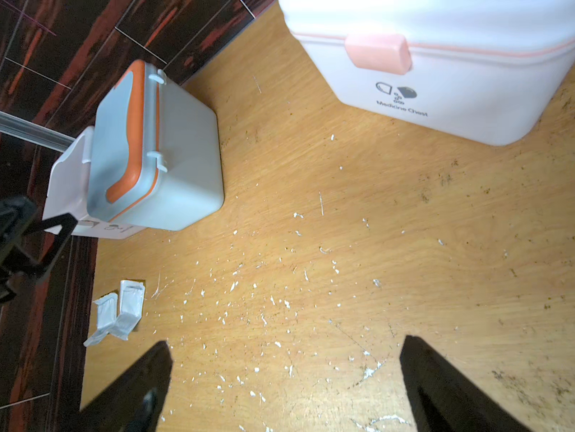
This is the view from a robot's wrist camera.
Need depth of point [164, 325] from the camera. Reply in plain English.

The depth of point [164, 325] is 460 mm.

Tell me which of point [33, 313] and point [485, 293] is more distant from the lens. Reply in plain English.

Of point [33, 313] and point [485, 293], the camera is farther from point [33, 313].

What's the range from the camera to point [137, 109]? Reply in plain English.

The range from the camera to point [137, 109] is 335 mm.

Point [466, 59] vs point [561, 216]: is the first one nearer the camera?

yep

How far away from the viewer does point [318, 54] sit? Reply in plain English.

The photo places point [318, 54] at a depth of 239 mm.

For the log: distance between point [33, 313] and point [137, 109]? Reply in plain English.

Taking depth into account, point [33, 313] and point [137, 109] are 648 mm apart.

